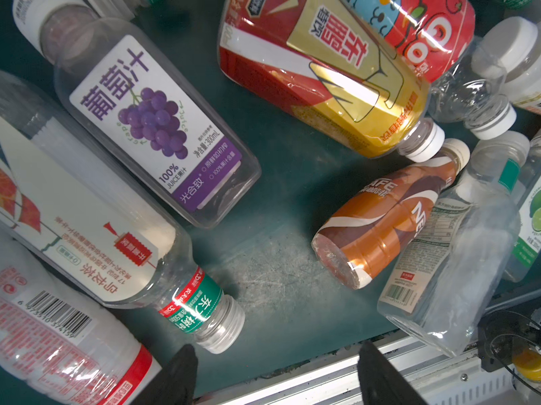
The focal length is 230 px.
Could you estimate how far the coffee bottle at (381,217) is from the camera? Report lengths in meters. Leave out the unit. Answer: 0.182
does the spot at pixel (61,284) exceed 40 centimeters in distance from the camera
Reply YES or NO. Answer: NO.
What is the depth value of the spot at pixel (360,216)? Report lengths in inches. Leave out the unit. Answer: 7.2
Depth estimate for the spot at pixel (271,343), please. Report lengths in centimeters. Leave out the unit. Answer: 22.3
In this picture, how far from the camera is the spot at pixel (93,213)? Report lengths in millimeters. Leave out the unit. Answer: 128
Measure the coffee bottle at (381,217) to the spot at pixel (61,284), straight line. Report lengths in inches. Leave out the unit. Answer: 9.9
